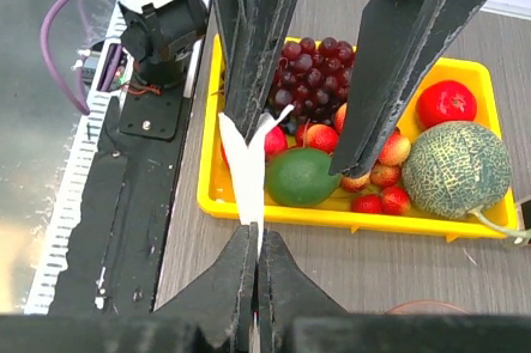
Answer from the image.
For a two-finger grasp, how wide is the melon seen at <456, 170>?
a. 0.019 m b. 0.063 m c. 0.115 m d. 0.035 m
c
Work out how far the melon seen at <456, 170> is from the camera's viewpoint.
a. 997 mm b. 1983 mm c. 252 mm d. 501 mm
d
